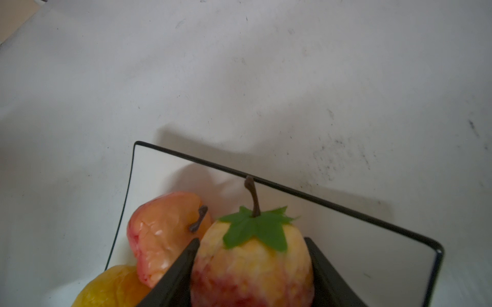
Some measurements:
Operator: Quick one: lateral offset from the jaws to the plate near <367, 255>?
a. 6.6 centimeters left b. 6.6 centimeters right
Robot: b
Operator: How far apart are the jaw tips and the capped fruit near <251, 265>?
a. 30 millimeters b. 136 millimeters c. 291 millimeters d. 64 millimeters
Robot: a
